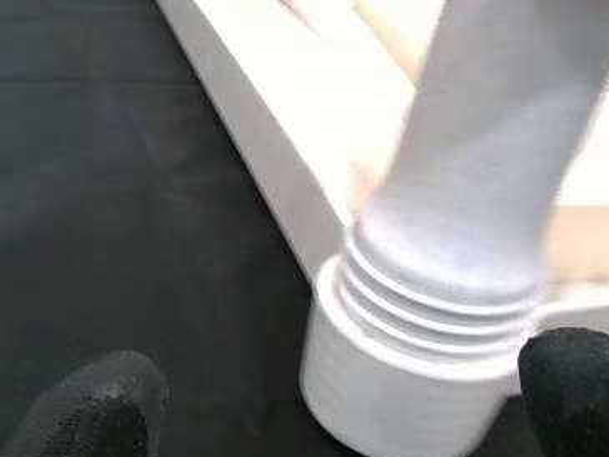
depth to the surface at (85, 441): 7.2 cm
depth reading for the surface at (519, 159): 15.1 cm
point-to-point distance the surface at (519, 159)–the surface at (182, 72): 28.4 cm
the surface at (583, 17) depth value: 13.2 cm
